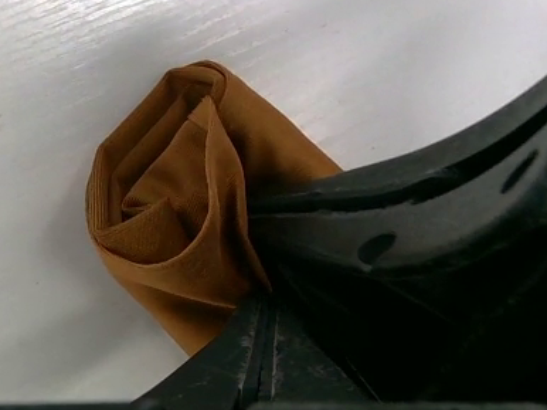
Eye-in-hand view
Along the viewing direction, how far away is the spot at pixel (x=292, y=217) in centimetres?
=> 13.4cm
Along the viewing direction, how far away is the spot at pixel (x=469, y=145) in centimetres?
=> 10.6cm
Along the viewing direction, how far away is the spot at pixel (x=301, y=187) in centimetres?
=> 14.5cm
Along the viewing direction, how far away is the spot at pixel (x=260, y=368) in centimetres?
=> 9.1cm
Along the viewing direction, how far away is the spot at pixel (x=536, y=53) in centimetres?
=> 24.1cm
